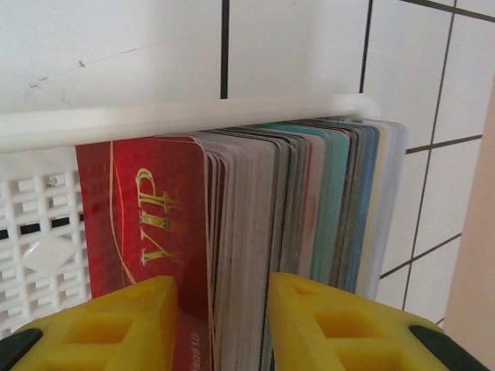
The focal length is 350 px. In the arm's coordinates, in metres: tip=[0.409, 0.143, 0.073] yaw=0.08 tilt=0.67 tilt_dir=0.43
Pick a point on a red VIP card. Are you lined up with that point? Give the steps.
Red VIP card: pixel (142, 184)
Going straight down, the gripper lands at: (221, 292)
Error right in the picture ≈ -0.008 m
Error up in the picture ≈ 0.026 m
Picture right, in the arm's axes = (cos(yaw), sin(yaw)) = (cos(0.08), sin(0.08)) = (0.997, 0.080)
Picture up, in the arm's axes = (-sin(yaw), cos(yaw)) = (-0.080, 0.997)
Move = error right × picture right + error up × picture up = -0.008 × (0.997, 0.080) + 0.026 × (-0.080, 0.997) = (-0.010, 0.025) m
Target = tip + move = (0.409, 0.143) + (-0.010, 0.025) = (0.399, 0.168) m
Length of the move = √((-0.010)² + 0.025²) = 0.027 m
Lined up (within 0.02 m)? 0.027 ≥ 0.02, so no
